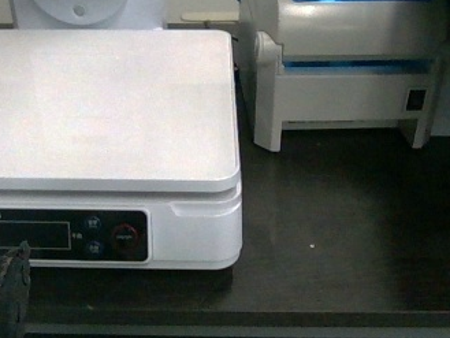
Measured left/right from the fingertips, the white printer at column 341, row 21 sits 11.0 cm to the right.
In the gripper's forward direction, the gap from the tips to the white printer at column 341, row 21 measures 39.2 cm.
